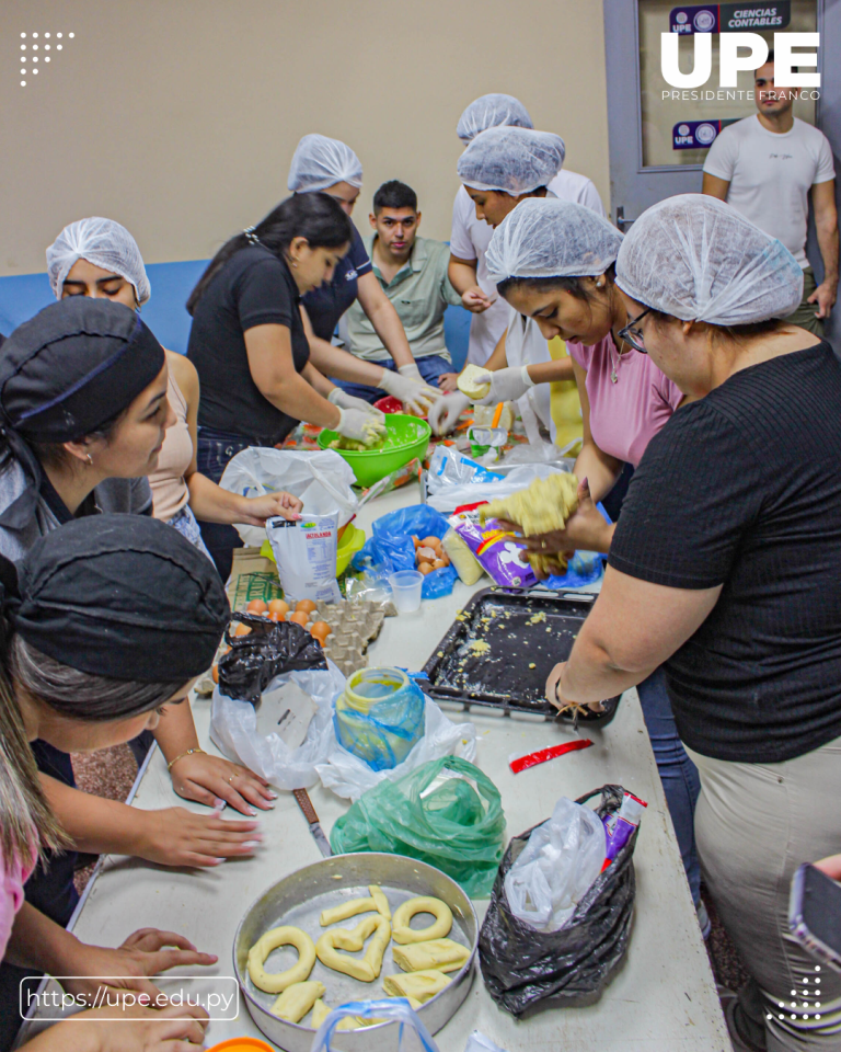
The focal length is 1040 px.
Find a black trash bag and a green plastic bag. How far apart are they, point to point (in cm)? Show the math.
Black trash bag: pixel (562, 950), depth ≈ 138.0 cm
Green plastic bag: pixel (433, 822), depth ≈ 153.3 cm
Gap across the image ≈ 21.2 cm
Depth gap = 153.3 − 138.0 = 15.3 cm
Straight-line distance = √(gap across the image² + depth gap²) = √(21.2² + 15.3²) = 26.1 cm
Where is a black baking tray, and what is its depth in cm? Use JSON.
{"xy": [509, 649], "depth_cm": 204.2}
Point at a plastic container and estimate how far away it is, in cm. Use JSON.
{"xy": [392, 452], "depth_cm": 280.9}
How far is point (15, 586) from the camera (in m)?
1.294
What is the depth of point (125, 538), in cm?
131.5
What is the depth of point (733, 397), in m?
1.446
